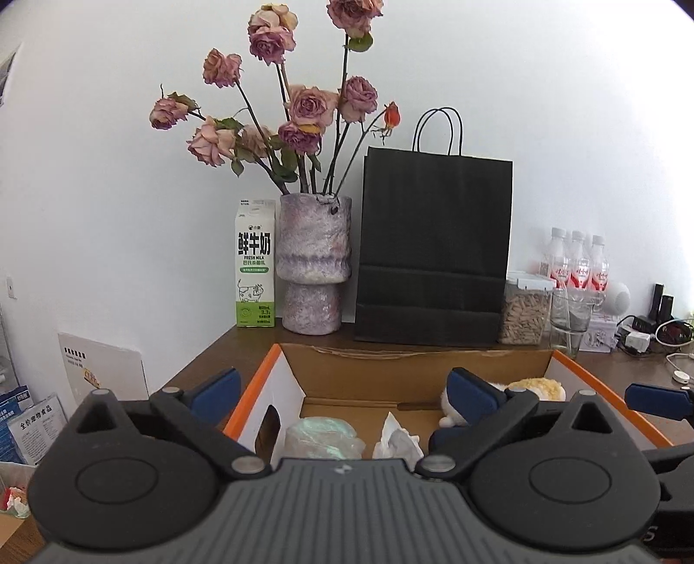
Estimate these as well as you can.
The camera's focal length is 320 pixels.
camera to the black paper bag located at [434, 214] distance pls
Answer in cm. 50.8 cm
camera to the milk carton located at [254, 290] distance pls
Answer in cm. 57.3 cm
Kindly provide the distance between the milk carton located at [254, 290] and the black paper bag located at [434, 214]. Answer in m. 0.342 m
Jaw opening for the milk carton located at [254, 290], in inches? 2.8 in
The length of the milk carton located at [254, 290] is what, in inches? 9.2 in
